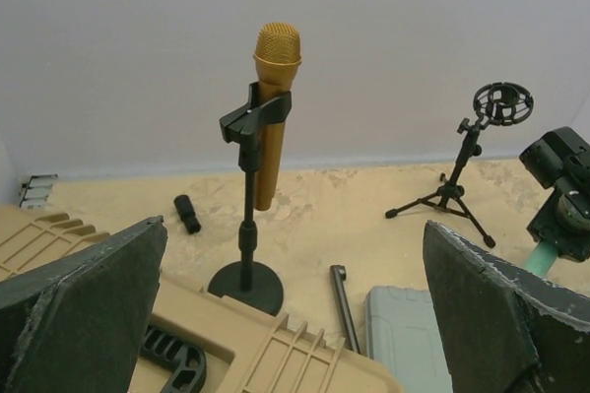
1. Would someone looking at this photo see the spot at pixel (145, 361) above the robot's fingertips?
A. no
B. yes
A
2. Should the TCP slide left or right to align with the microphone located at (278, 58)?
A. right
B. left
B
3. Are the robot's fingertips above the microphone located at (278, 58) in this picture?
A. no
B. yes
A
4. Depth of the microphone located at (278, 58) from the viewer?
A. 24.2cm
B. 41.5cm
B
